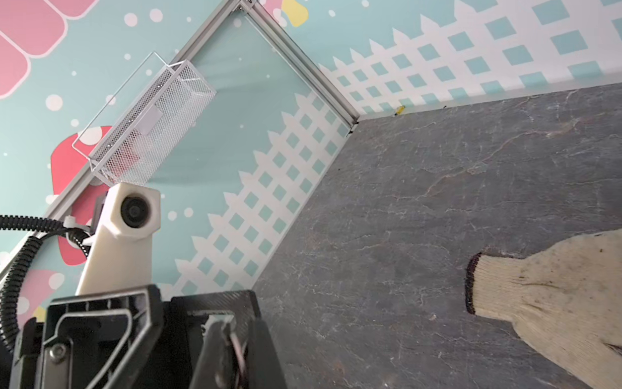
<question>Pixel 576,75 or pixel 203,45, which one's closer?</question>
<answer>pixel 576,75</answer>
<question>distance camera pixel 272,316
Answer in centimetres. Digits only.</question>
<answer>64.2</answer>
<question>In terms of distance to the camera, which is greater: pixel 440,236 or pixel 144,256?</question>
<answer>pixel 440,236</answer>
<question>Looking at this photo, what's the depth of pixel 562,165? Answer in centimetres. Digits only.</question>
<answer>45.2</answer>
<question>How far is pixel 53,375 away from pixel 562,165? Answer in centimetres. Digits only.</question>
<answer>51.6</answer>
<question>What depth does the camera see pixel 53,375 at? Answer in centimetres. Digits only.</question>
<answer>13.3</answer>
